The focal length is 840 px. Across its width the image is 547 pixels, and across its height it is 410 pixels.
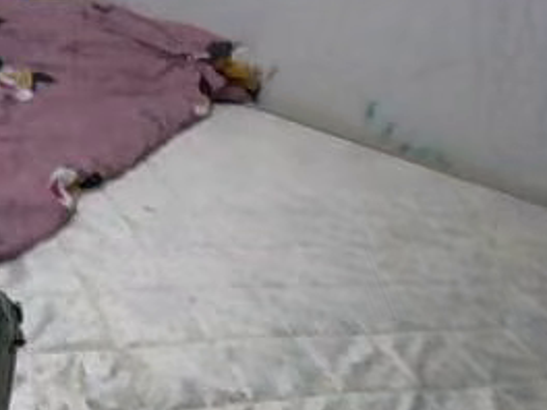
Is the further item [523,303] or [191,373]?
[523,303]

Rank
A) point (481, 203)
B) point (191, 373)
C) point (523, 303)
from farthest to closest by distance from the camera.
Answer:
1. point (481, 203)
2. point (523, 303)
3. point (191, 373)

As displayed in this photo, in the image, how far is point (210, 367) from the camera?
0.777 m

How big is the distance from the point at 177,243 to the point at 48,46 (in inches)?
21.94

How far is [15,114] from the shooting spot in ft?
3.799

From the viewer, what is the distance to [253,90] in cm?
148.7

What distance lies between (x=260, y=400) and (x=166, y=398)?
8.6 cm

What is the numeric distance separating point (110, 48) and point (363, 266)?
0.636 meters

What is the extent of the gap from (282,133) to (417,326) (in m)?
0.544

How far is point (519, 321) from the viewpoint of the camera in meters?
1.001

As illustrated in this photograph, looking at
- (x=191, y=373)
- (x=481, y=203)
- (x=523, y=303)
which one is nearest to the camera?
(x=191, y=373)

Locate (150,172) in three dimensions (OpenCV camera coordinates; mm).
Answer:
(-167, -41, 1137)

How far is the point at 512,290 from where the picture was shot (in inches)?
42.19

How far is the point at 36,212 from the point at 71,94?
0.367 metres

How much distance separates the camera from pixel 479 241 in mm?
1190

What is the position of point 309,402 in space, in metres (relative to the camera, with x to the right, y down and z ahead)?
(0.032, 0.182, 0.764)

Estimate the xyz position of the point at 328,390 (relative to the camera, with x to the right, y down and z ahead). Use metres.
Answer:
(0.050, 0.176, 0.788)

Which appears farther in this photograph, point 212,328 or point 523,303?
point 523,303

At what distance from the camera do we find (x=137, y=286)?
2.874 ft

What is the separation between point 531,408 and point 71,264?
1.622 ft

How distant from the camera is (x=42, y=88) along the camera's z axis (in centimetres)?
125.7

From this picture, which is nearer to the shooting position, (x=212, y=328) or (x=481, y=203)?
(x=212, y=328)

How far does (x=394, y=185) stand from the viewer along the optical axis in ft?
4.276
